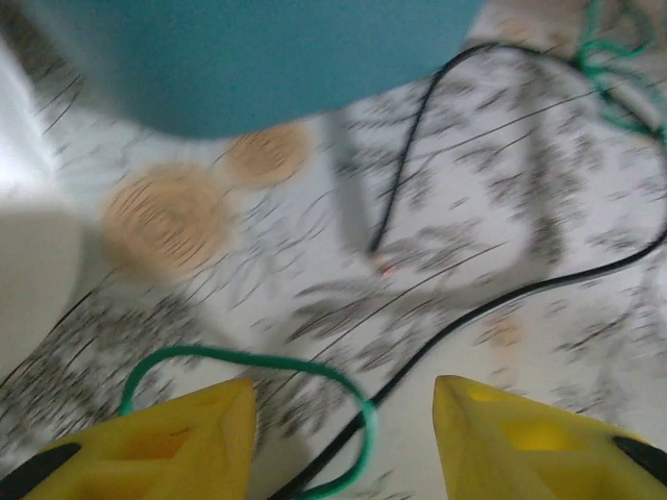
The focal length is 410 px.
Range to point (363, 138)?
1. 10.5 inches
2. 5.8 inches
2
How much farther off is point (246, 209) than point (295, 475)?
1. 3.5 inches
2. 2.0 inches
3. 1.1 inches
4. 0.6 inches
3
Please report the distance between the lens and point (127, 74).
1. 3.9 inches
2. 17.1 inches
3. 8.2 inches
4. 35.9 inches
1
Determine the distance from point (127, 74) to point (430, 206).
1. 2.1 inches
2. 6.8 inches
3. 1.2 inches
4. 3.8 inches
4
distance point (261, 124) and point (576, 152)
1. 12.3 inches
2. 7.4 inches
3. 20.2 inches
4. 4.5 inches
4
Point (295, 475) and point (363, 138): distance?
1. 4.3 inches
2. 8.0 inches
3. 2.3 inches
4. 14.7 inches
1
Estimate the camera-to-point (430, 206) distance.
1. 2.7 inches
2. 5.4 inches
2
